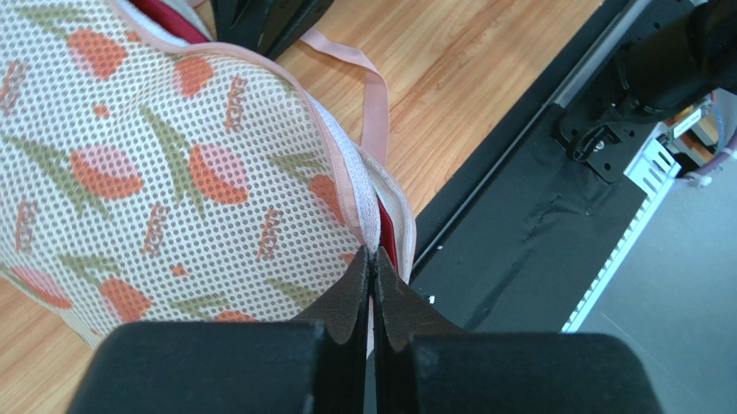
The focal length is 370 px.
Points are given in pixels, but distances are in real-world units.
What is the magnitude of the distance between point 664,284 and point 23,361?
45.8cm

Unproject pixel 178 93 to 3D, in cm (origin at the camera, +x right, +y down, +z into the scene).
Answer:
(-9.7, -5.8, 18.5)

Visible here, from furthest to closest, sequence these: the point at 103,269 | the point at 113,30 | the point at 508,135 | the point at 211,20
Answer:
the point at 508,135
the point at 211,20
the point at 113,30
the point at 103,269

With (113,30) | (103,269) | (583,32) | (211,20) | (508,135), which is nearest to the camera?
(103,269)

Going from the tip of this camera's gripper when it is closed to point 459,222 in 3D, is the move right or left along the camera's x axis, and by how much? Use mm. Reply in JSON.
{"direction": "right", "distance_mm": 65}

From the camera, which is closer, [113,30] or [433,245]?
[113,30]

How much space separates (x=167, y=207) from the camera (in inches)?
7.01

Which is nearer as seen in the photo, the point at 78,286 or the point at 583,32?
the point at 78,286

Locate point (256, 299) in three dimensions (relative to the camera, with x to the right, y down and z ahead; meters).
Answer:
(-0.057, 0.043, 0.180)

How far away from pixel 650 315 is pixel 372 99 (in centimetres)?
28.8

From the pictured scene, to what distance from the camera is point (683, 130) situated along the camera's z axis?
0.337m

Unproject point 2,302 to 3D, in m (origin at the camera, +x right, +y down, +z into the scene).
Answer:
(-0.213, 0.052, 0.212)

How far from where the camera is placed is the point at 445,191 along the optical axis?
0.282m

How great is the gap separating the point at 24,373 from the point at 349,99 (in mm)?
258

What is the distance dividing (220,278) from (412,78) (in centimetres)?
19.9

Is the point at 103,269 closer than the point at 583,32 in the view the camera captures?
Yes

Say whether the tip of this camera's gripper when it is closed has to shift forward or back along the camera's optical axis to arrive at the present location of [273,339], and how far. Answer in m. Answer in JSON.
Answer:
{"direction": "back", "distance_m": 0.116}

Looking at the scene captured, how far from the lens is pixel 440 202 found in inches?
11.04

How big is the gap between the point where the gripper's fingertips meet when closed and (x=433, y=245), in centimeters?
13.4

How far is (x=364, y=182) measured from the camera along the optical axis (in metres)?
0.150

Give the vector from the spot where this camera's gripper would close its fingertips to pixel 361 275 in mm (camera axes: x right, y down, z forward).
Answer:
(-3, 1, -36)

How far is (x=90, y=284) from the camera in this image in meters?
0.178

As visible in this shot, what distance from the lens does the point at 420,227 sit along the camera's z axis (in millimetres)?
275

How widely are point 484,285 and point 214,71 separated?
0.735ft

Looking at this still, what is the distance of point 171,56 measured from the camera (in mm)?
194

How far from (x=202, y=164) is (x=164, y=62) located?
0.063 m

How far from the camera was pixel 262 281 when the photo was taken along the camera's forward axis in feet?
0.590
